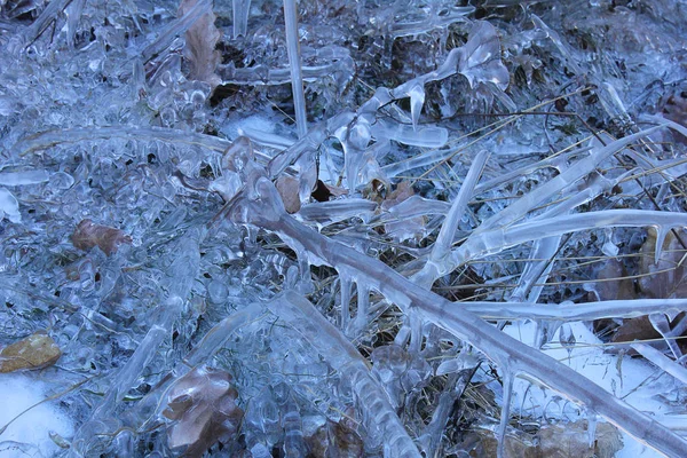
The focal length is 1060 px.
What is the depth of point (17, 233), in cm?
82.1
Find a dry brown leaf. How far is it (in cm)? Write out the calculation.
Pixel: (99, 237)
Edges: (72, 234), (131, 242)
Apparent size = sqrt((131 - 72)^2 + (242 - 234)^2) = 60 px
Physical size ≈ 4.6 cm
Distance from the camera = focal length * physical size / apparent size = 1060 * 4.6 / 60 = 81.3 cm
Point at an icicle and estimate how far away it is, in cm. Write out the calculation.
Pixel: (451, 224)
Edges: (424, 285), (484, 151)
Apparent size = sqrt((484 - 424)^2 + (285 - 151)^2) = 147 px
Physical size ≈ 9.9 cm
Distance from the camera = focal length * physical size / apparent size = 1060 * 9.9 / 147 = 71.4 cm
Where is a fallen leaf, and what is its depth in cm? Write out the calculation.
Pixel: (202, 411)
Edges: (186, 456), (216, 370)
Apparent size = sqrt((216 - 186)^2 + (456 - 370)^2) = 91 px
Physical size ≈ 6.1 cm
Distance from the camera = focal length * physical size / apparent size = 1060 * 6.1 / 91 = 71.1 cm
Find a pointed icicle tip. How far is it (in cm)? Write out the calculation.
Pixel: (416, 103)
Edges: (415, 131), (417, 84)
Apparent size = sqrt((417 - 415)^2 + (131 - 84)^2) = 47 px
Physical size ≈ 3.5 cm
Distance from the camera = focal length * physical size / apparent size = 1060 * 3.5 / 47 = 78.9 cm
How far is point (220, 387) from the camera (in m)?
0.713
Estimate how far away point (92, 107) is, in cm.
91.0
